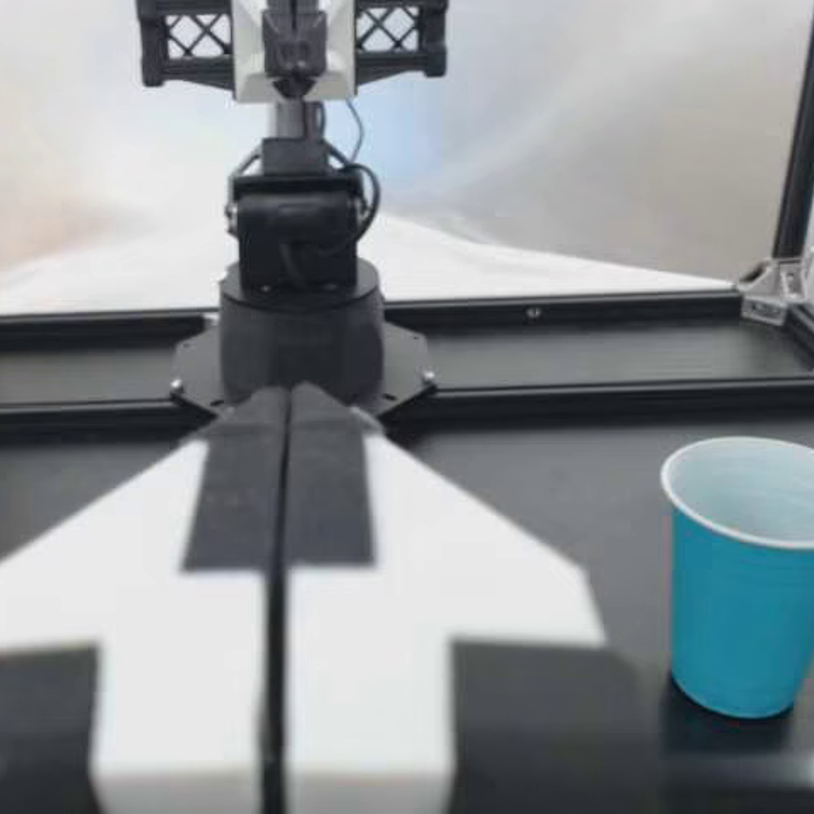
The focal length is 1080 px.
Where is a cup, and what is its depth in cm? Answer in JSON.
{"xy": [743, 496], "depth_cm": 55.7}
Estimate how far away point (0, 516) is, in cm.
71.7
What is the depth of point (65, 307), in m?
1.00
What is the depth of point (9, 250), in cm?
97.2
